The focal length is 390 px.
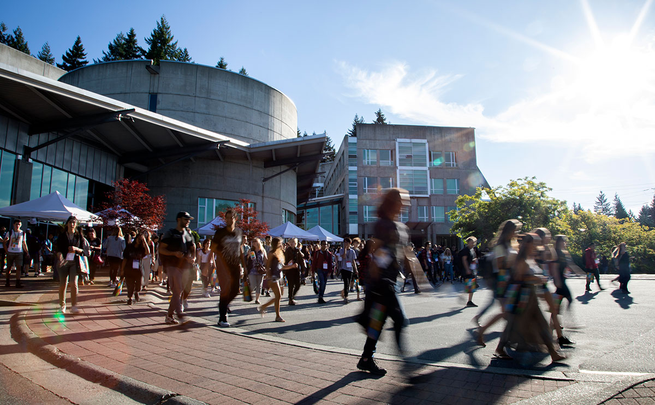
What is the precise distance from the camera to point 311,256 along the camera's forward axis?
18.8 metres

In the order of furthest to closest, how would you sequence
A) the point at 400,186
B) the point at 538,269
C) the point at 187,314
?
the point at 400,186
the point at 187,314
the point at 538,269

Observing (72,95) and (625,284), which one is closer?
(625,284)

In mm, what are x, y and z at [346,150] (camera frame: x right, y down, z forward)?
(2358, -6278, 46875)

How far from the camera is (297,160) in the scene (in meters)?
31.2

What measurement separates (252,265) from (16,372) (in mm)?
5704

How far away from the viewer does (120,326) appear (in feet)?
20.8

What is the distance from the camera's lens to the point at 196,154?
999 inches

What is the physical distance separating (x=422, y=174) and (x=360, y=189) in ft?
26.1

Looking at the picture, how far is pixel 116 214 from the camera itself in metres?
16.5

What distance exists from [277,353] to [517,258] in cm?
331

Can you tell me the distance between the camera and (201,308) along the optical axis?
9.09 meters

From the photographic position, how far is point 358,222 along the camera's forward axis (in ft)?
150

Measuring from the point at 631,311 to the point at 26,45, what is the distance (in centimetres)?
6893

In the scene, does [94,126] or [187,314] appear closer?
[187,314]

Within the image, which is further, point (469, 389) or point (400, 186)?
point (400, 186)

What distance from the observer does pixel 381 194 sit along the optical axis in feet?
14.5

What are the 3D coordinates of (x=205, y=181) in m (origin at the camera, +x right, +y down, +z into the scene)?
(-9.04, -1.56, 28.53)

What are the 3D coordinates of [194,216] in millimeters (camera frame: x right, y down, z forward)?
(-9685, 1054, 28062)

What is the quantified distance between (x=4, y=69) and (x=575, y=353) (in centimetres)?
1887

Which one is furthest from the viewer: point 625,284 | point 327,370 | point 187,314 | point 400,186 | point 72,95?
point 400,186

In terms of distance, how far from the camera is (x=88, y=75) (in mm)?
29938

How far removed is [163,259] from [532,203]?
2845 cm
